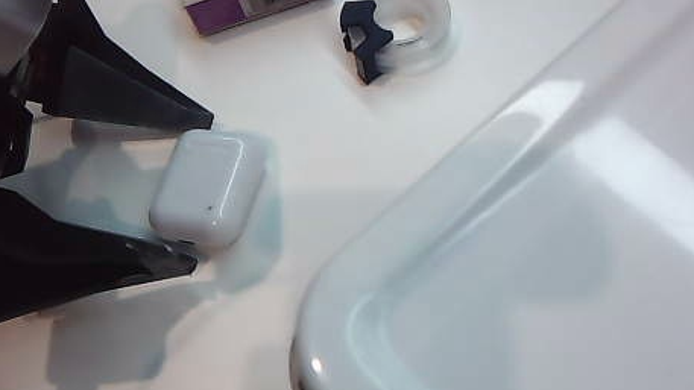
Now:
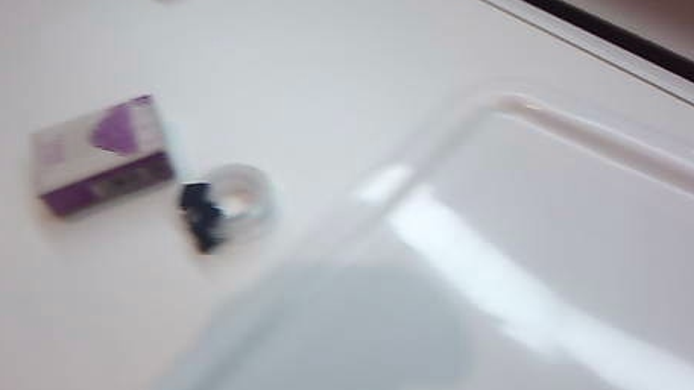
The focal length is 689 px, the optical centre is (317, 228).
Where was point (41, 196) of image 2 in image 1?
[186, 8]
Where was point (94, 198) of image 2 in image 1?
[244, 14]
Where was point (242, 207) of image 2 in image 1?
[412, 32]
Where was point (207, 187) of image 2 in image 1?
[374, 6]
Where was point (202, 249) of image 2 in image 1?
[366, 80]
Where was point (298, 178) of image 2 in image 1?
[479, 2]
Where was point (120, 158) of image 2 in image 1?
out of view
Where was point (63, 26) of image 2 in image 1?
out of view
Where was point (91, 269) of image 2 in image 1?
[238, 94]
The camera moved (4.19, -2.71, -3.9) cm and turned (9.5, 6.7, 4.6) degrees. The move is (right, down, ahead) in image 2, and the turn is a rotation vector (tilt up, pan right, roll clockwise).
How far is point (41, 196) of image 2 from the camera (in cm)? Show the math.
In image 1: (186, 8)
Lens distortion: small
With the camera's turn undone = (186, 8) rotated by (-9.5, -6.7, -4.6) degrees = (94, 138)
Disparity in y = 138 - 196 = -58 px
Pixels from centre = 138 - 228 = -90 px
Depth = (focal length * move down - pixels from centre * move ahead) / disparity = (689 * (-2.71) - (-90) * (-3.9)) / (-58) = (-1867.19 - 351) / (-58) = -2218.19 / (-58) = 38.2 cm
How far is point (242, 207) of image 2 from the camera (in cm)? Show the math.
In image 1: (412, 32)
Lens distortion: small
With the camera's turn undone = (412, 32) rotated by (-9.5, -6.7, -4.6) degrees = (318, 149)
Disparity in x = 318 - 242 = 76 px
Pixels from centre = 318 - 317 = 1 px
Depth = (focal length * move right - pixels from centre * move ahead) / disparity = (689 * 4.19 - 1 * (-3.9)) / 76 = (2886.91 - (-3.9)) / 76 = 2890.81 / 76 = 38.0 cm
